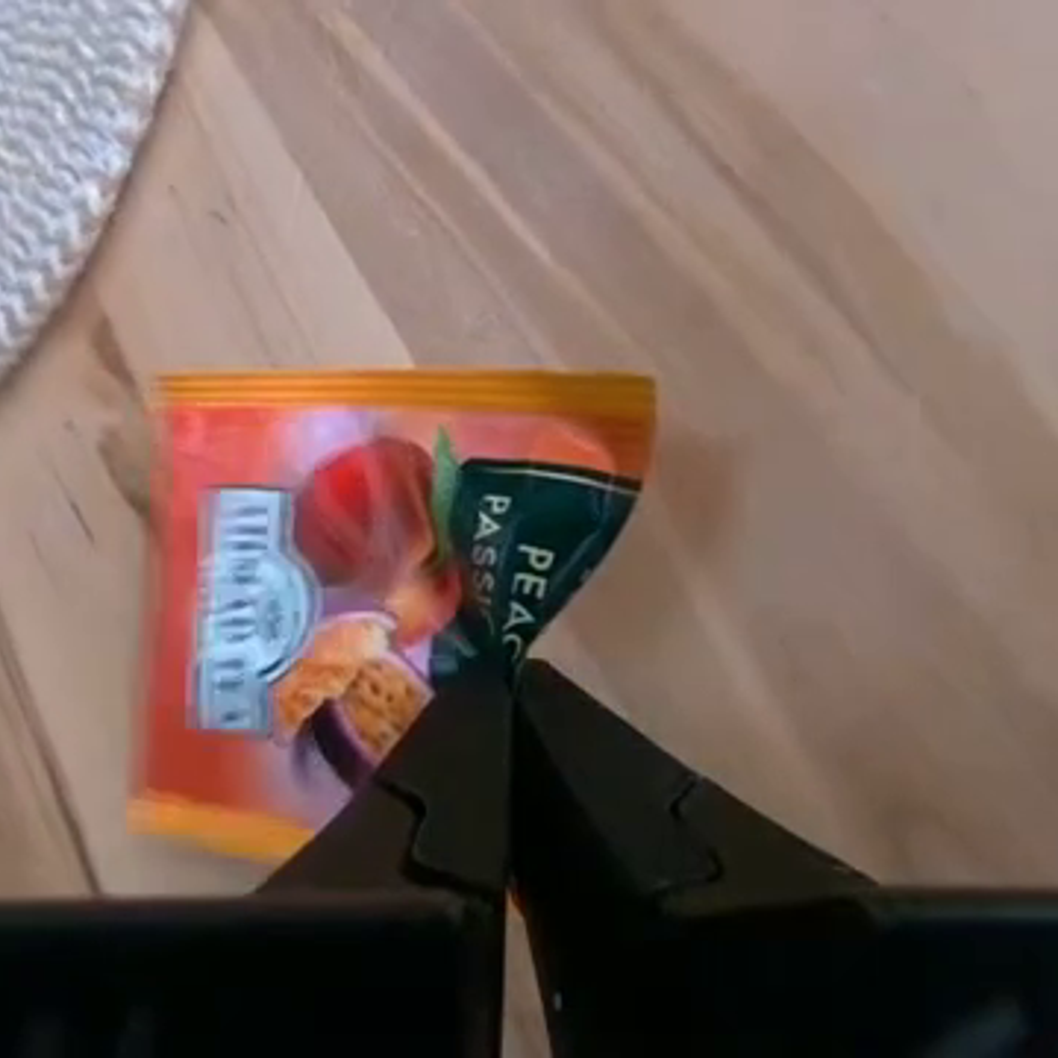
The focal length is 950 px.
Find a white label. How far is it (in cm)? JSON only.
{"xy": [254, 583], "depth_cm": 12.6}
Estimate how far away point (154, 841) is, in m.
0.143
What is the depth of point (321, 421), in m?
0.124
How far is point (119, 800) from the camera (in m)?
0.147
